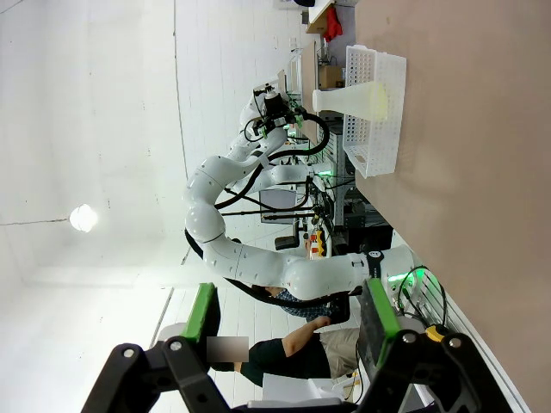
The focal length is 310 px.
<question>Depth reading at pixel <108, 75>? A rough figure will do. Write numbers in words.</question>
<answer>three hundred sixty-two centimetres</answer>
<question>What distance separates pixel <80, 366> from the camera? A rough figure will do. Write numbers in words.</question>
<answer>two hundred twenty-nine centimetres</answer>
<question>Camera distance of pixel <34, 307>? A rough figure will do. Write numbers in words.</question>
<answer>two hundred eighty-one centimetres</answer>
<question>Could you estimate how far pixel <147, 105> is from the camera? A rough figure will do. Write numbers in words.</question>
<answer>three hundred ninety-five centimetres</answer>
